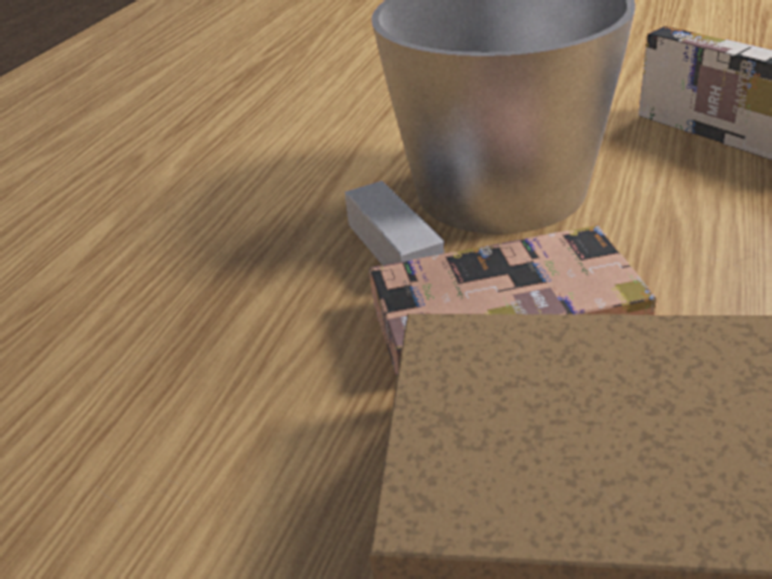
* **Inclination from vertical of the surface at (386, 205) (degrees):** 90
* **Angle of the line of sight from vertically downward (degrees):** 54
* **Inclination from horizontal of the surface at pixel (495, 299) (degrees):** 0
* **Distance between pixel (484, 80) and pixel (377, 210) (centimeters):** 8.6
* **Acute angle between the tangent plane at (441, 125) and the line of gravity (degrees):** 9
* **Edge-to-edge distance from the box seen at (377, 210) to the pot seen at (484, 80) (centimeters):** 1.6
